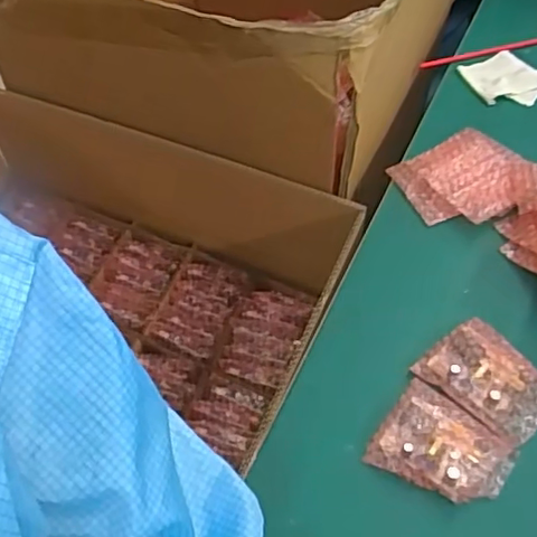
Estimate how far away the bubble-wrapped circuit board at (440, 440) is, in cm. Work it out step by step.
Edge pixels: (386, 416), (501, 490)
Real span ≈ 12.8 cm
Apparent span = sqrt((501 - 386)^2 + (490 - 416)^2) = 137 px
Focal length ≈ 640 px
Distance = focal length * real span / apparent span = 640 * 12.8 / 137 = 59.8 cm
